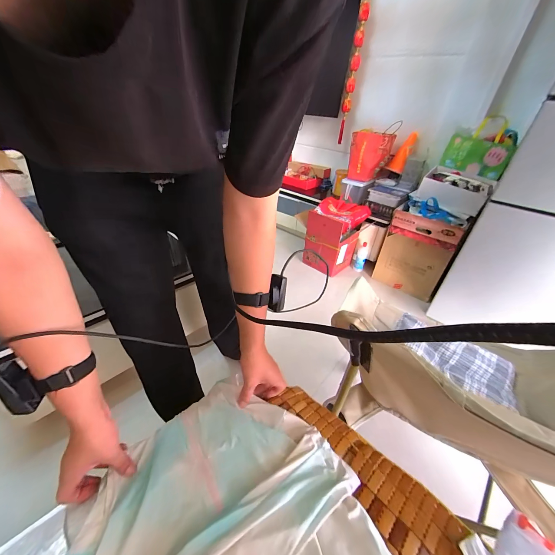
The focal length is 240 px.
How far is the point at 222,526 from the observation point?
31.0cm

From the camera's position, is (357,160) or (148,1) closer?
(148,1)

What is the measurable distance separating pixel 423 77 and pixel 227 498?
2.048 metres

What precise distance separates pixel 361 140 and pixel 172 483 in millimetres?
1866

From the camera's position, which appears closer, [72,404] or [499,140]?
[72,404]

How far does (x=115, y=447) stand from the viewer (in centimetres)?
37.1

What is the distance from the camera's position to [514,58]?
1217mm

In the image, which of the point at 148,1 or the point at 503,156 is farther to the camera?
the point at 503,156

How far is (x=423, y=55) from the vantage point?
139.9 centimetres

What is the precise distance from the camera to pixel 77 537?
320mm

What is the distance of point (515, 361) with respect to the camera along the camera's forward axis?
733 mm

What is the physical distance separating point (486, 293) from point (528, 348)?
0.438 meters

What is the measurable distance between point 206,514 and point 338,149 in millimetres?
2162

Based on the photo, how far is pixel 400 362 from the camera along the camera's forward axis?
1.161 ft

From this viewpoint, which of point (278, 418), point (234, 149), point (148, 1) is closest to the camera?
point (148, 1)

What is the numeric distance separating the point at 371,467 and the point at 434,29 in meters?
2.031

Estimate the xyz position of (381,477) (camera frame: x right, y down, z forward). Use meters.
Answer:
(0.167, 0.320, 0.391)

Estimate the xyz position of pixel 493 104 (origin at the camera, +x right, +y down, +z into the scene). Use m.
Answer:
(1.139, -0.914, 1.286)

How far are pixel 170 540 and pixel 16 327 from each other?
0.325 meters

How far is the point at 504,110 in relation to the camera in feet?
4.176

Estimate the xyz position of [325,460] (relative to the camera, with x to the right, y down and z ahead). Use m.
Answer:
(0.075, 0.288, 0.383)

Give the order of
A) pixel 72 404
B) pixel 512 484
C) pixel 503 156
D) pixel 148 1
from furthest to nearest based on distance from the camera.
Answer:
1. pixel 503 156
2. pixel 512 484
3. pixel 72 404
4. pixel 148 1

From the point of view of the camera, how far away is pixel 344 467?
0.381m
